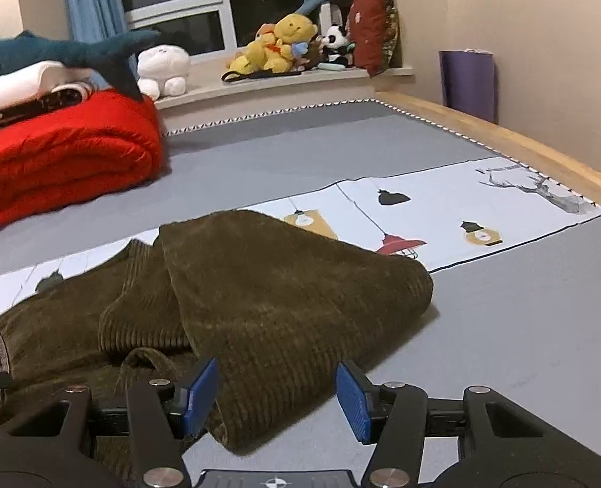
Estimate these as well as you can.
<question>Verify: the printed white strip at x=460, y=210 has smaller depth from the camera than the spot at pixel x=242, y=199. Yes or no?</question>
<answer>Yes.</answer>
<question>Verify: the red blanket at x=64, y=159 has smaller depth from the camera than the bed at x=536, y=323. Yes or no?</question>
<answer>No.</answer>
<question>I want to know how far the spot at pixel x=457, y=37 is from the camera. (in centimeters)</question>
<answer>About 135.2 centimeters.</answer>
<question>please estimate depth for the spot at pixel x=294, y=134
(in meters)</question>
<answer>About 1.097 meters from the camera.</answer>
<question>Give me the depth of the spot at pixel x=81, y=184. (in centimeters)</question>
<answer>Around 85.1 centimeters.</answer>
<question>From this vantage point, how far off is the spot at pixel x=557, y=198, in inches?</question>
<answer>Roughly 23.6 inches.</answer>
